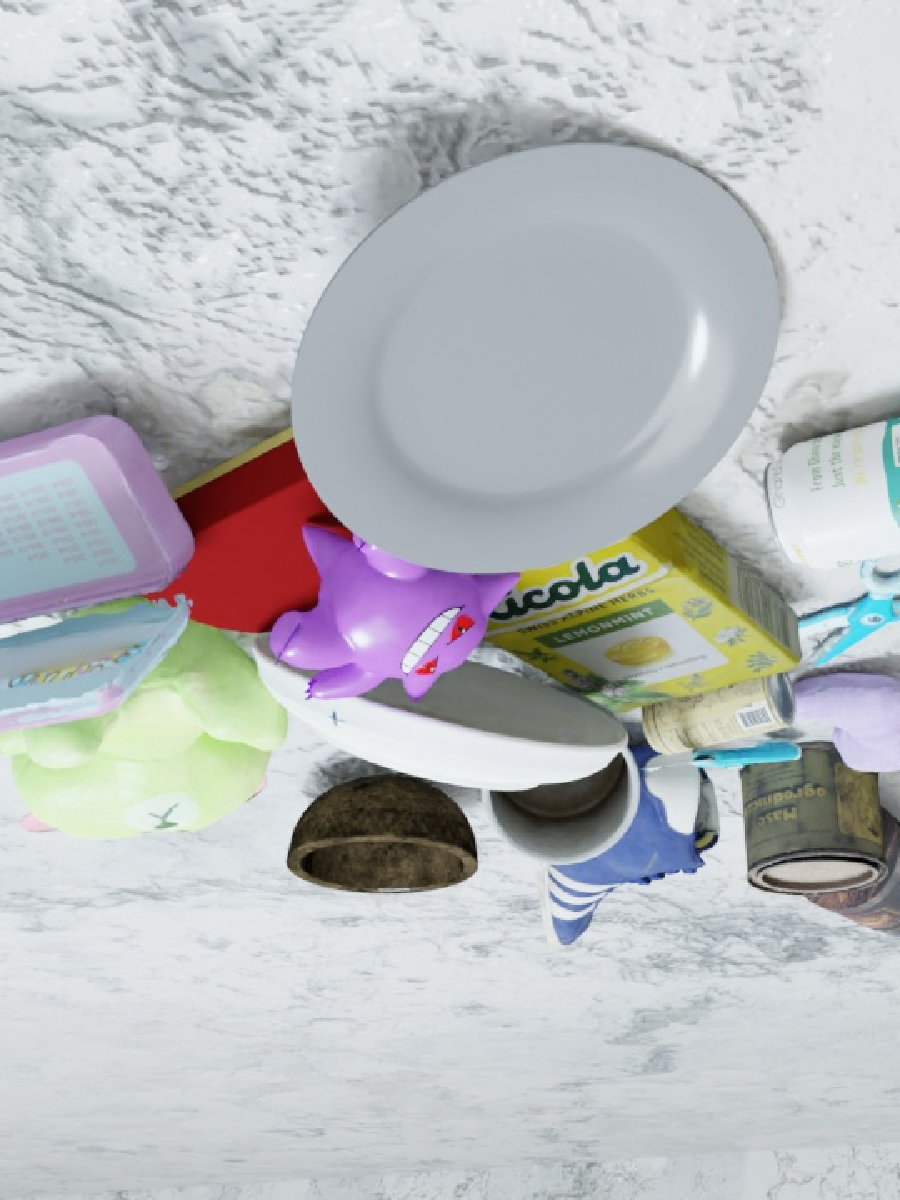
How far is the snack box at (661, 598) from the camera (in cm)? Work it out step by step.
Opposite edges: (485, 646), (760, 575)
Real size across the view: about 13.6 cm
Size in the image = sqrt((760 - 485)^2 + (646 - 575)^2) = 284 px
Focal length: about 1530 px
Distance = focal length * real size / size in the image = 1530 * 13.6 / 284 = 73.3 cm
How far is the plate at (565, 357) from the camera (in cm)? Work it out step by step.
Opposite edges: (295, 357), (774, 357)
Real size across the view: about 16.9 cm
Size in the image = 774 - 295 = 479 px
Distance = focal length * real size / size in the image = 1530 * 16.9 / 479 = 54.0 cm
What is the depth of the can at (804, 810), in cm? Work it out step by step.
Opposite edges: (813, 744), (813, 894)
Real size across the view: about 9.6 cm
Size in the image = 894 - 744 = 150 px
Distance = focal length * real size / size in the image = 1530 * 9.6 / 150 = 97.9 cm
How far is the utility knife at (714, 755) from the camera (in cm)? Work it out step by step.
Opposite edges: (644, 766), (799, 747)
Real size across the view: about 9.0 cm
Size in the image = sqrt((799 - 644)^2 + (766 - 747)^2) = 156 px
Distance = focal length * real size / size in the image = 1530 * 9.0 / 156 = 88.3 cm
